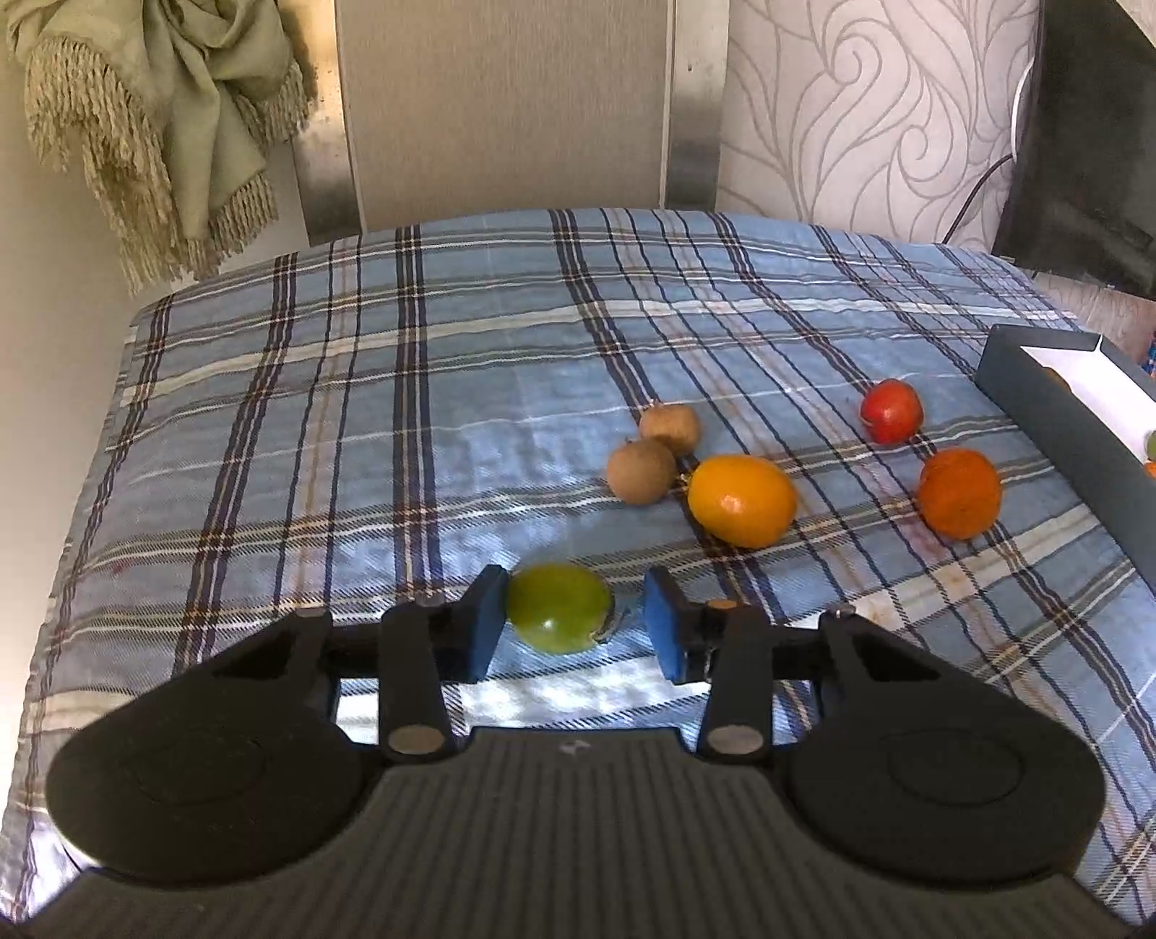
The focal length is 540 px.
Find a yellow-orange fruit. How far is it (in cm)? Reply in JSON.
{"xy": [743, 500], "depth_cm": 17.2}
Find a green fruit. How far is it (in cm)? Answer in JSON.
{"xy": [561, 607], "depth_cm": 14.3}
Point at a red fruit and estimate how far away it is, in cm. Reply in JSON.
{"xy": [891, 410], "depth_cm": 21.5}
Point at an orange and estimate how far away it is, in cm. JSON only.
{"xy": [959, 493], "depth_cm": 17.1}
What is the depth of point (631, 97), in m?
0.407
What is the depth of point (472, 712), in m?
0.138
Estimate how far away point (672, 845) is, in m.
0.042
